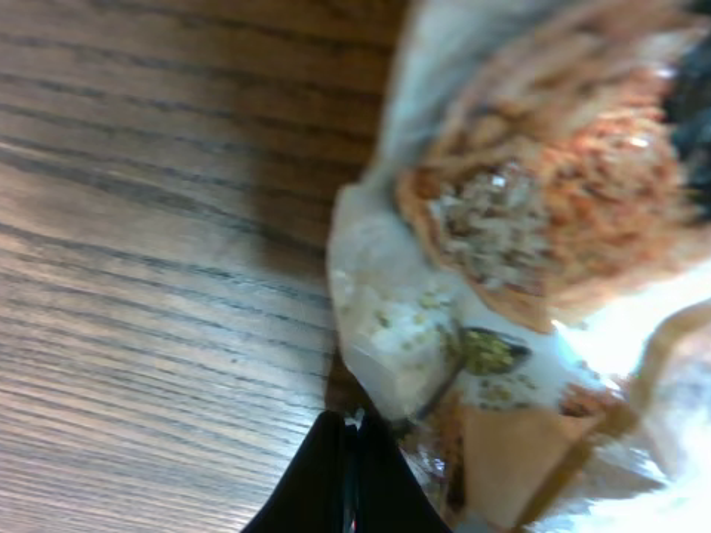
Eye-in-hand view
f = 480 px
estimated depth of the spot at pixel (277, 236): 0.074 m.
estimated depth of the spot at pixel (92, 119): 0.065 m.
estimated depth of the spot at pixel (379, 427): 0.085 m.
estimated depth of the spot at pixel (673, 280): 0.067 m.
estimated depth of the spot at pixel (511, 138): 0.060 m.
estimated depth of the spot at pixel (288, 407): 0.095 m.
